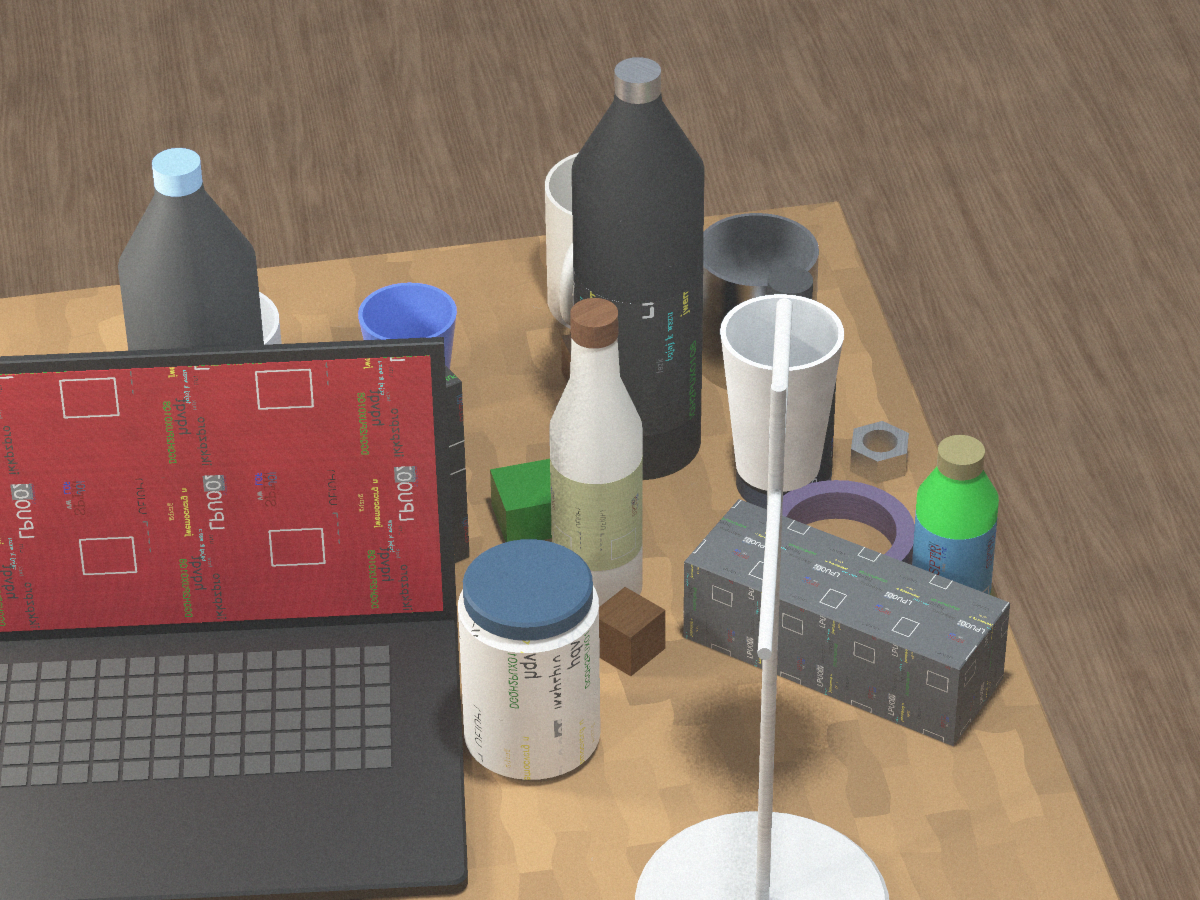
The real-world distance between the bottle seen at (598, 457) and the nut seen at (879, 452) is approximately 1 ft.
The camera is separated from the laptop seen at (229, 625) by 7 ft.
